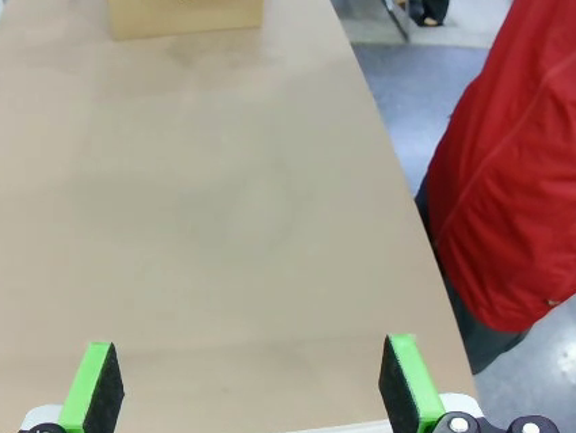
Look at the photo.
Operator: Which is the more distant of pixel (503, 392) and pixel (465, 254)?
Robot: The more distant is pixel (503, 392).
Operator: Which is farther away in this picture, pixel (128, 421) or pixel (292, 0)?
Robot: Pixel (292, 0) is more distant.
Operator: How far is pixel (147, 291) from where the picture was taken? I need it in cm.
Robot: Roughly 49.9 centimeters from the viewpoint.
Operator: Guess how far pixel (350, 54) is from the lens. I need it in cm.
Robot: I'd estimate 75.4 centimeters.
